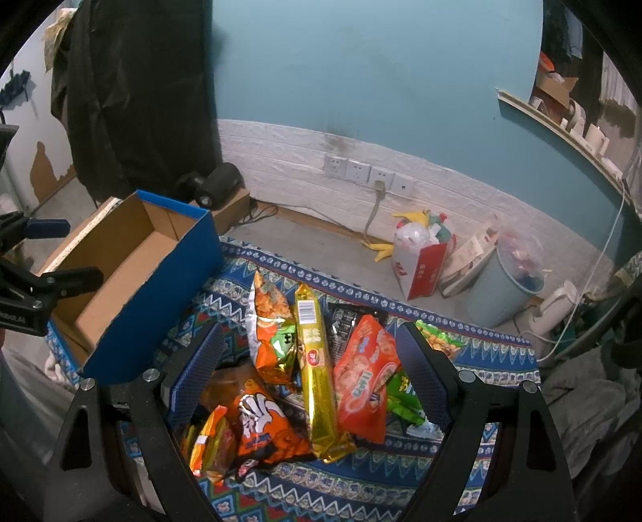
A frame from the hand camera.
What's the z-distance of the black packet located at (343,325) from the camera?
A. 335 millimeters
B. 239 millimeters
A. 335 millimeters
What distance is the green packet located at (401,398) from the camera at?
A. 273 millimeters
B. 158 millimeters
A. 273 millimeters
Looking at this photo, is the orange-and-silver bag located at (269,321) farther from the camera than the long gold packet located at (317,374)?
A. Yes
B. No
A. Yes
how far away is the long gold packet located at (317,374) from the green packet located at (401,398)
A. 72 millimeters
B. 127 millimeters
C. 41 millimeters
B. 127 millimeters
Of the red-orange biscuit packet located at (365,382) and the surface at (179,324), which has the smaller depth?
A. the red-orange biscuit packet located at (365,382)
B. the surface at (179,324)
A. the red-orange biscuit packet located at (365,382)
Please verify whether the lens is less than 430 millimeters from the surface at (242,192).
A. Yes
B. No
B. No
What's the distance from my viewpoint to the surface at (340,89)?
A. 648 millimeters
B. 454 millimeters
A. 648 millimeters
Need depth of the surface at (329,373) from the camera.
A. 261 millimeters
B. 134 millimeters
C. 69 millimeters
A. 261 millimeters
